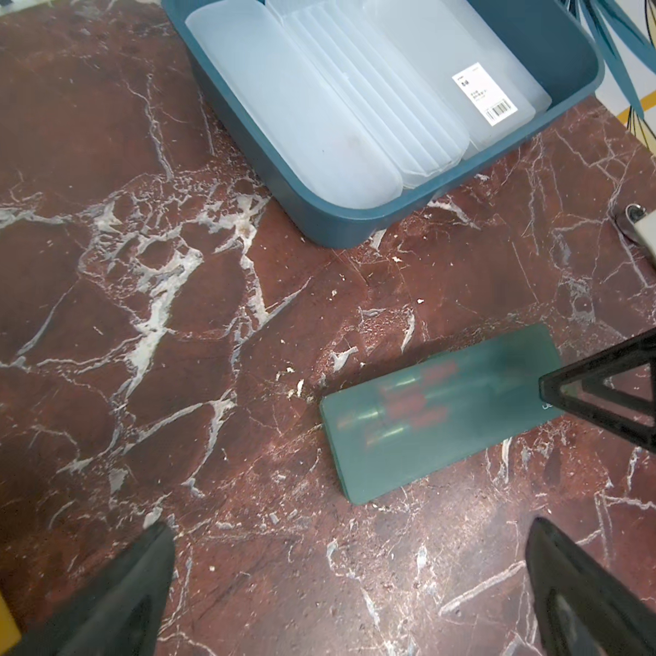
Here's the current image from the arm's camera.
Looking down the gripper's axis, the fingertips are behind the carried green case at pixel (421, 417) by 14 cm.
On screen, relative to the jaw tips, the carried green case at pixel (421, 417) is higher.
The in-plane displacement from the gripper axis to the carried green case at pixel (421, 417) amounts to 5 cm to the right and 8 cm down.
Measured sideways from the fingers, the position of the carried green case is 5 cm to the right.
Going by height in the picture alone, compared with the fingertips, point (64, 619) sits lower.
